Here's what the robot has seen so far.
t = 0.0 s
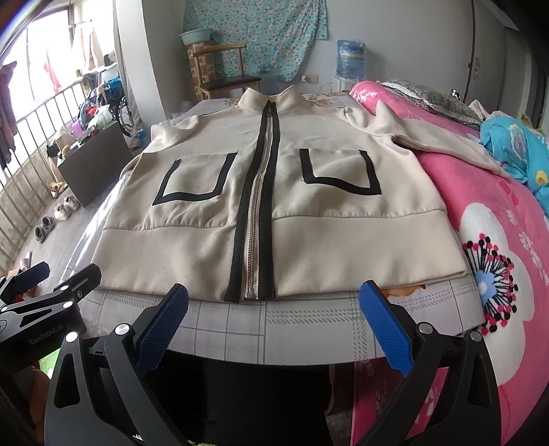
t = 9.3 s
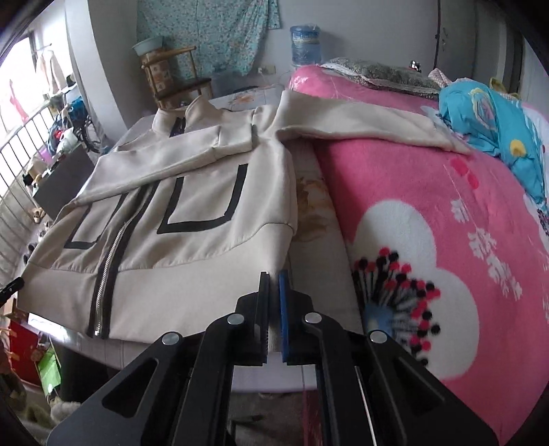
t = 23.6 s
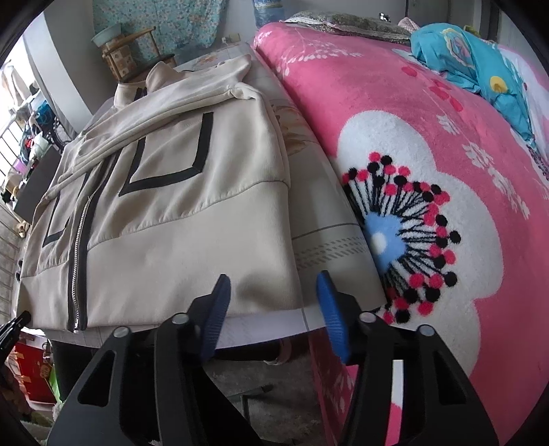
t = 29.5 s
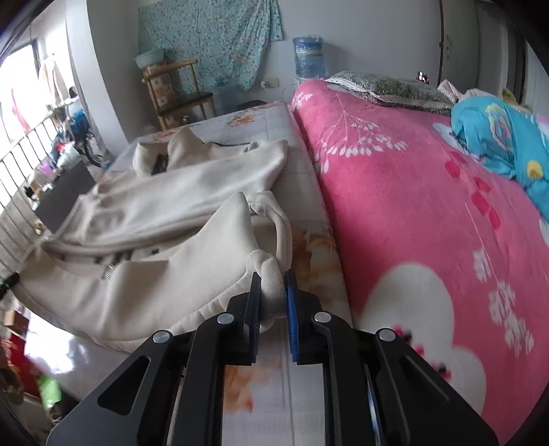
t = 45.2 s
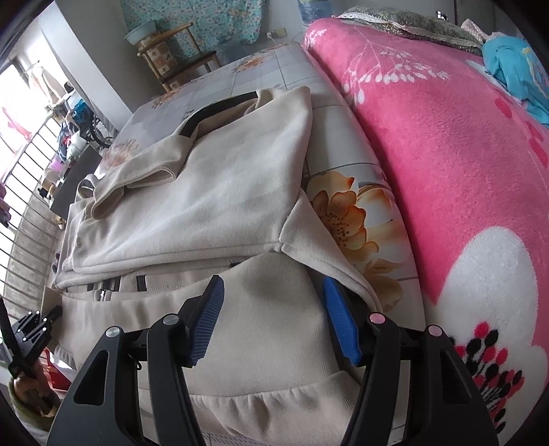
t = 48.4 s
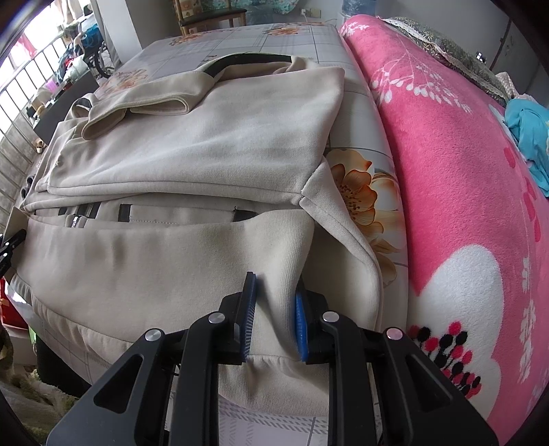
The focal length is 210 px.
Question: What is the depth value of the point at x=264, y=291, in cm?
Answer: roughly 11.2 cm

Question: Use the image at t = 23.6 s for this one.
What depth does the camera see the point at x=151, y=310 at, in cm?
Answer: roughly 13.7 cm

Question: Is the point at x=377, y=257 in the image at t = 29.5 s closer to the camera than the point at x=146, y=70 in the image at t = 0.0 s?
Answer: yes

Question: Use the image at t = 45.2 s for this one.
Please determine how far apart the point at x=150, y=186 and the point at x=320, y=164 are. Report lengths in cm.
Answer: roughly 20.2 cm

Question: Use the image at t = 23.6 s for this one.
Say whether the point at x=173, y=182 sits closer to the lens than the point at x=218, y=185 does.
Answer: no

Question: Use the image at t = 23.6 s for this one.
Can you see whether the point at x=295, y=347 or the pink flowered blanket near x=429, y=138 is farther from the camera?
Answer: the point at x=295, y=347

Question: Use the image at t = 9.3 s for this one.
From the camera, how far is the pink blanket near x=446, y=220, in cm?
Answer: roughly 18.4 cm

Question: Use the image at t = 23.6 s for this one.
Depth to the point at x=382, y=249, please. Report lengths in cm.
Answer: roughly 13.7 cm

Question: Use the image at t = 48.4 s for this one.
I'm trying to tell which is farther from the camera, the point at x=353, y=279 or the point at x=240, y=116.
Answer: the point at x=240, y=116

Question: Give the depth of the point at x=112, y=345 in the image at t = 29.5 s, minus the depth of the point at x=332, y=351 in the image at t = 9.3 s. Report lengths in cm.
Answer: 9.1 cm

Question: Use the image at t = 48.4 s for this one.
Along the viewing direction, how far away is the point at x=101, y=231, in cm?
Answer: roughly 13.9 cm

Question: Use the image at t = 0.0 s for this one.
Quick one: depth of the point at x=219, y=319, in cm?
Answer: roughly 17.9 cm

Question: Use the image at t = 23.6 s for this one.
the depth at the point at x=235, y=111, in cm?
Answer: roughly 23.9 cm

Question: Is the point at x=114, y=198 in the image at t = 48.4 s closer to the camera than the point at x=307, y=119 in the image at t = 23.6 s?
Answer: yes

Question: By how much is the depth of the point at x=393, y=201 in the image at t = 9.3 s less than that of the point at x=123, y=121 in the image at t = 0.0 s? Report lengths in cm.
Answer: 131.4 cm

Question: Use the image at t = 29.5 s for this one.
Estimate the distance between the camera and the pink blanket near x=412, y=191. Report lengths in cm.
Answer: roughly 22.8 cm

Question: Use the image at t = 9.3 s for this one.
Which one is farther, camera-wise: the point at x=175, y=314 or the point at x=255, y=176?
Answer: the point at x=255, y=176

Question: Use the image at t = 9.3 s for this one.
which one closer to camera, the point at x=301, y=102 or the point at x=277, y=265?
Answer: the point at x=277, y=265

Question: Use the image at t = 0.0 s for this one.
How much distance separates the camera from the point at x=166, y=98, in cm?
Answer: roughly 137.8 cm

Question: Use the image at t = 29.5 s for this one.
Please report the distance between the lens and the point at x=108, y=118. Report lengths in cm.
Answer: roughly 117.4 cm

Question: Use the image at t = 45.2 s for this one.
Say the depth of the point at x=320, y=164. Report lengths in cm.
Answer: roughly 16.7 cm

